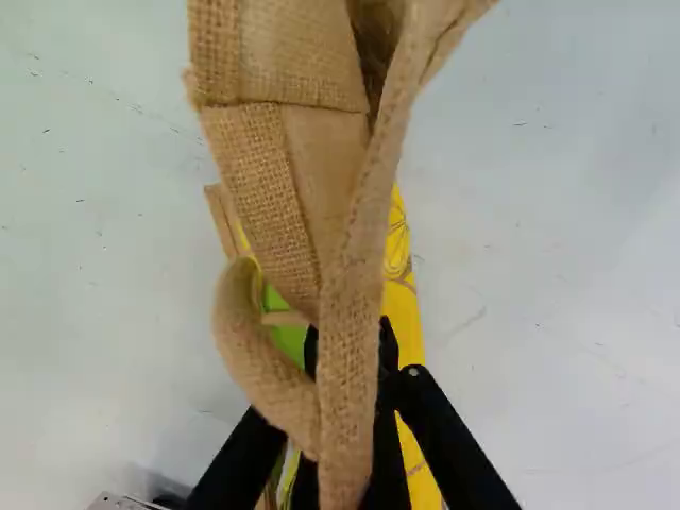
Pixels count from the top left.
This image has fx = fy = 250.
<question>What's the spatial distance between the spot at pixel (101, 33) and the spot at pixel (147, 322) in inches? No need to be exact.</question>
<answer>Roughly 14 inches in a straight line.</answer>
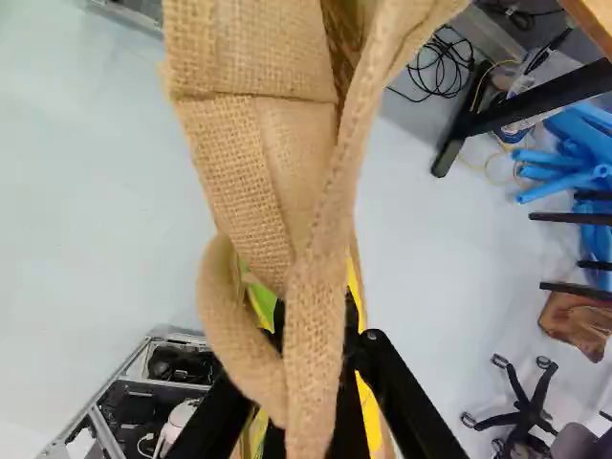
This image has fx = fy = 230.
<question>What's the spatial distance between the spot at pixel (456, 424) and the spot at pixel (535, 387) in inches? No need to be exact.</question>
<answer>Roughly 23 inches in a straight line.</answer>
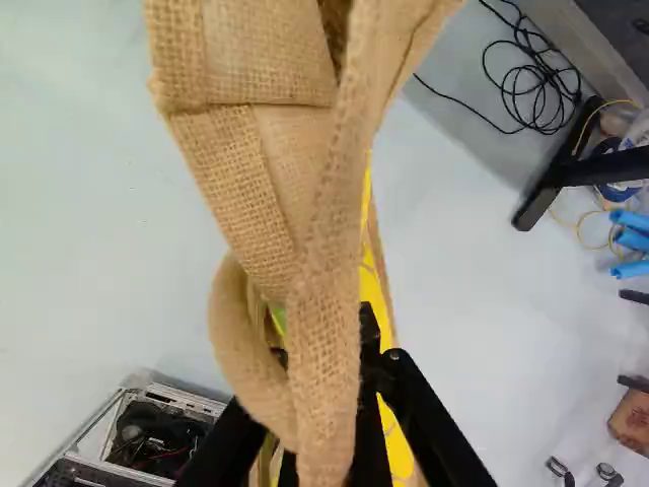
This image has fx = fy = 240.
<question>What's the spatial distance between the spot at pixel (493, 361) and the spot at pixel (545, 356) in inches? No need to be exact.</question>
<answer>Roughly 10 inches in a straight line.</answer>
